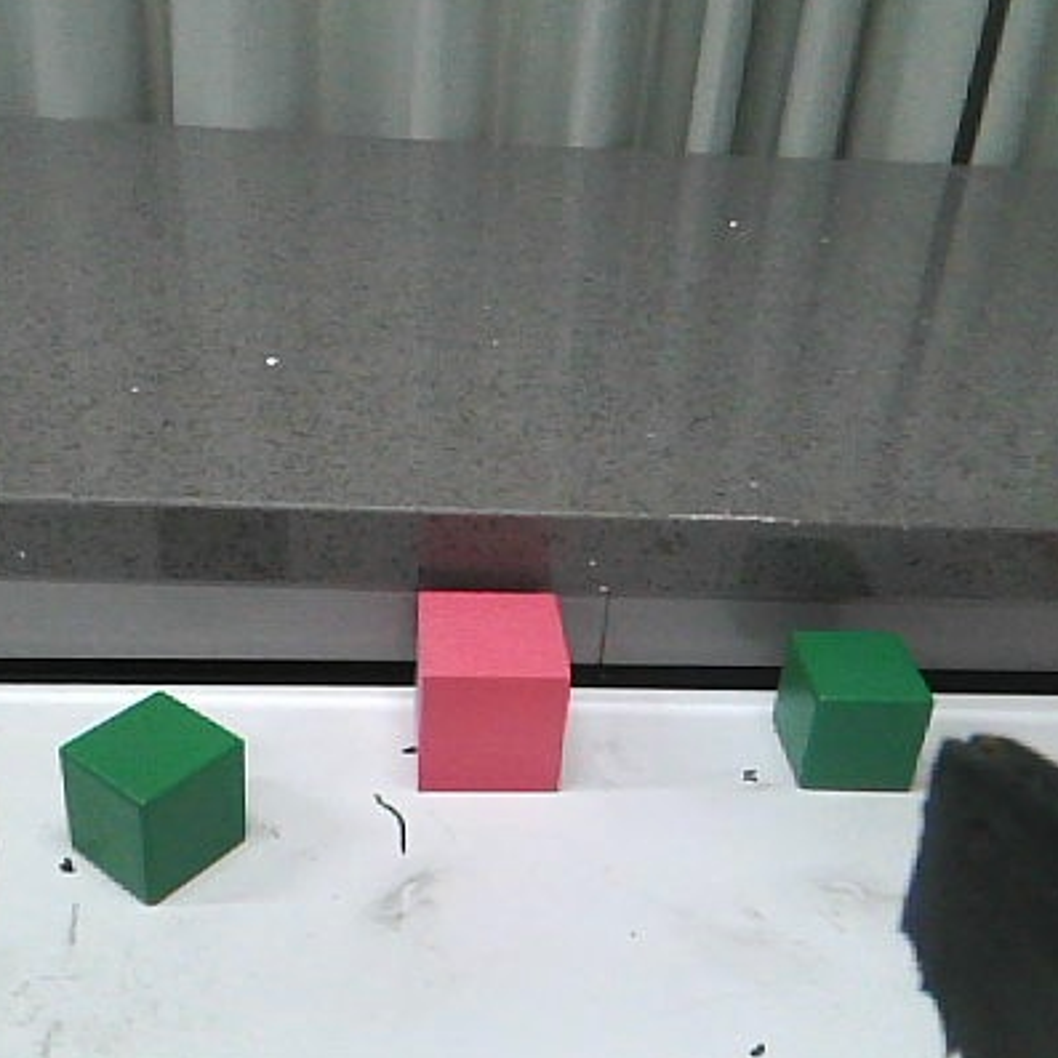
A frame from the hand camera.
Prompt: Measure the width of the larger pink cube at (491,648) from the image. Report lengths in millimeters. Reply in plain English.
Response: It's about 58 mm across.

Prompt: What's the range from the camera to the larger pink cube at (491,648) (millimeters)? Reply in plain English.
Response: It's about 523 mm away.

